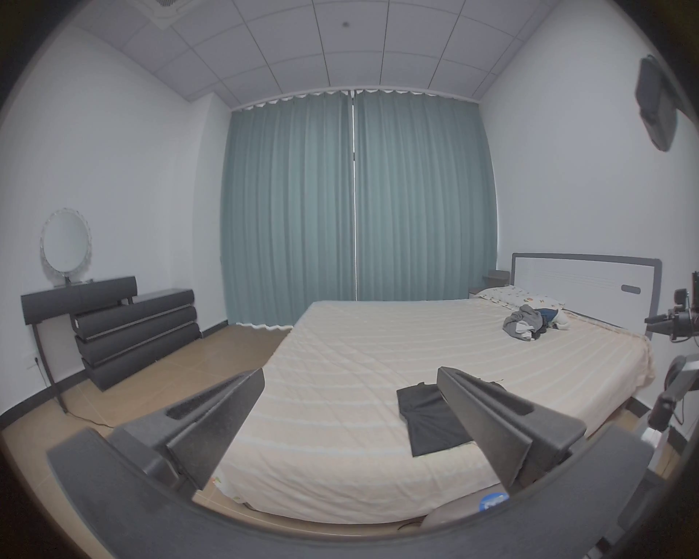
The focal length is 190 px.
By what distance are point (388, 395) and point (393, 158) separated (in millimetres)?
2156

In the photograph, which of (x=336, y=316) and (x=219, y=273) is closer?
(x=336, y=316)

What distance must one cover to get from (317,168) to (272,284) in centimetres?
139.5

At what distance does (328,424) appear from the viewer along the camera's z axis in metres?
0.388

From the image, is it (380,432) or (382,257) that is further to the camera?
(382,257)

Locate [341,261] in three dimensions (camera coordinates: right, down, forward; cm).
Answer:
(-7.8, -19.6, 199.7)

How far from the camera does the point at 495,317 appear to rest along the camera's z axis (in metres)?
1.050

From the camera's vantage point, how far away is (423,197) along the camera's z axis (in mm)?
1856

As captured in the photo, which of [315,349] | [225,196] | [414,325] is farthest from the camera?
[225,196]

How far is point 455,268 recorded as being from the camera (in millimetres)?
1936

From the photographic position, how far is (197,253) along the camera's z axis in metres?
1.685

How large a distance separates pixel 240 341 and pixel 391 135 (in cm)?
276.1

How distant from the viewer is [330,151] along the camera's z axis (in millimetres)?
1842

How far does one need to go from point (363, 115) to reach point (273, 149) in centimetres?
112.2

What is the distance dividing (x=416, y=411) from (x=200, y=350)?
191.6 cm

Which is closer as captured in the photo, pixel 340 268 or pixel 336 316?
pixel 336 316

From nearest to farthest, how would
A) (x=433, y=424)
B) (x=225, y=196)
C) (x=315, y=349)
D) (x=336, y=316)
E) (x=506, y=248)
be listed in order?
(x=433, y=424), (x=315, y=349), (x=336, y=316), (x=506, y=248), (x=225, y=196)

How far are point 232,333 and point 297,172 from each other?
1.965 metres

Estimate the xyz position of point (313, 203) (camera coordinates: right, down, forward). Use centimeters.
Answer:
(-38.0, -82.1, 193.3)

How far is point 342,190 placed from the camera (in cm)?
189.9

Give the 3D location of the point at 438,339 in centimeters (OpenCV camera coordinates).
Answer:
(43.5, 29.2, 84.3)

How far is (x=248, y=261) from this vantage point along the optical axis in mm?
2050

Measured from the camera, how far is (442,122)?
5.610 ft
